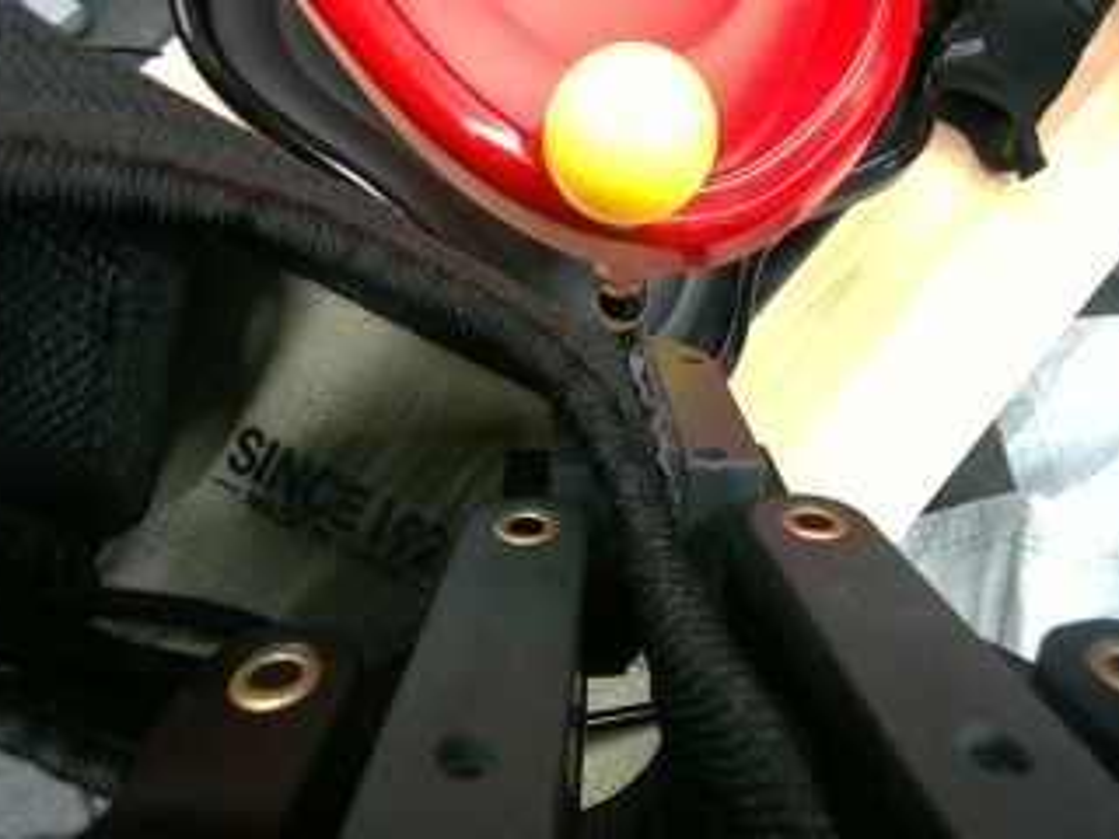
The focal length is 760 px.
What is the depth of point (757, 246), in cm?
17.2
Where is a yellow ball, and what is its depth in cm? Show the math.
Pixel: (631, 113)
Edges: (543, 134), (715, 134)
Size in the image = 715 − 543 = 172 px
Real size ≈ 2.9 cm
Depth = focal length × real size ÷ size in the image = 760 × 2.9 ÷ 172 = 12.8 cm
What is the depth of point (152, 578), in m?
0.135
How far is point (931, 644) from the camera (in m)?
0.061
